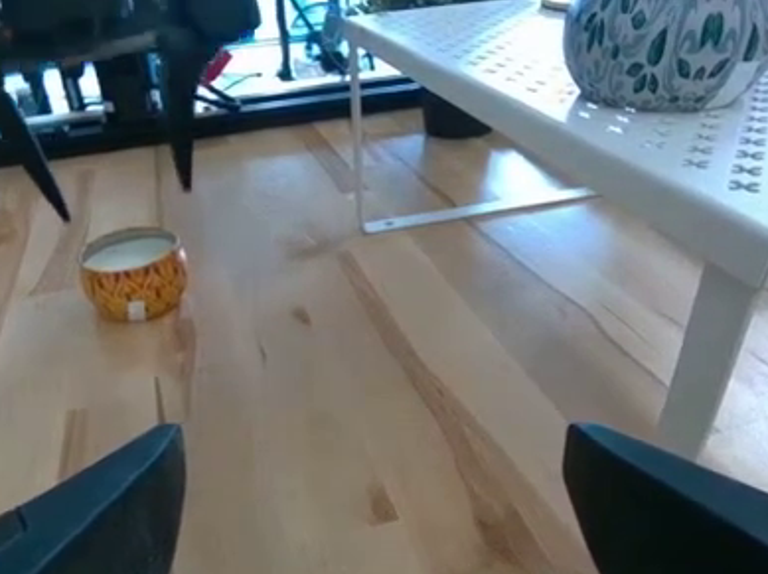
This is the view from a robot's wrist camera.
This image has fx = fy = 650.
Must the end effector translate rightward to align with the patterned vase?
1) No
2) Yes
2) Yes
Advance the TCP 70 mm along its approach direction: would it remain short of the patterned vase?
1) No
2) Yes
2) Yes
